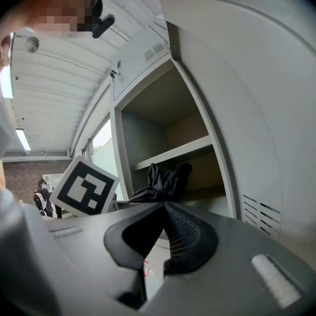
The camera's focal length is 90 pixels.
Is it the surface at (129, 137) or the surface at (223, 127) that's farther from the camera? Probably the surface at (129, 137).
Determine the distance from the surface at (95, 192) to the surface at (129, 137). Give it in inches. That's roughly 9.8 inches.
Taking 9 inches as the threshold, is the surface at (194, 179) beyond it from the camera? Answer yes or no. Yes
